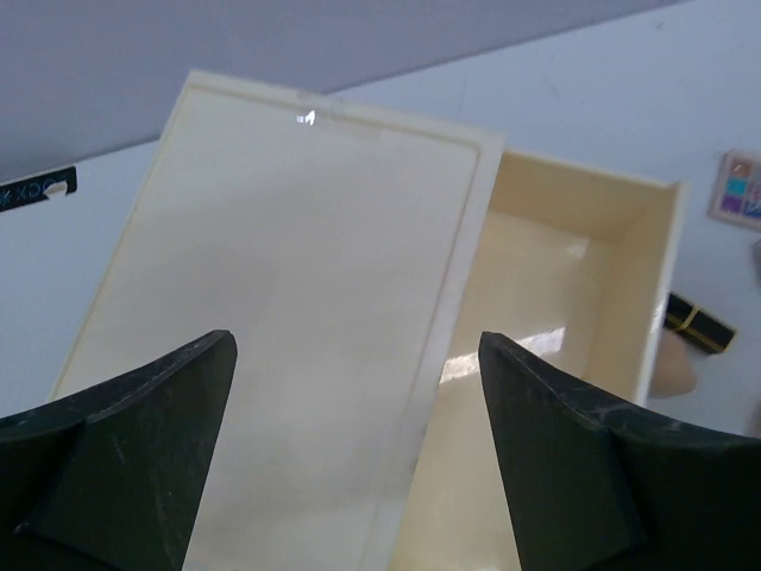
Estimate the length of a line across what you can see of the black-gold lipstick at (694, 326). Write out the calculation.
Physical size ≈ 3.2 cm
Endpoints: (686, 341), (705, 311)
Size in pixels = √((705 - 686)² + (341 - 311)²) = 36 px
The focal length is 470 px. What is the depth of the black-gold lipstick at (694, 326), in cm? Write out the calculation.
Distance = focal length × physical size / size in pixels = 470 × 3.2 / 36 = 41.8 cm
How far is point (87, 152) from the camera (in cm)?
51.5
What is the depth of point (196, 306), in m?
0.222
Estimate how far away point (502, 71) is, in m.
0.510
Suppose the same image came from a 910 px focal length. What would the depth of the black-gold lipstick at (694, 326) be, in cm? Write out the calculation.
Distance = focal length × physical size / size in pixels = 910 × 3.2 / 36 = 80.9 cm
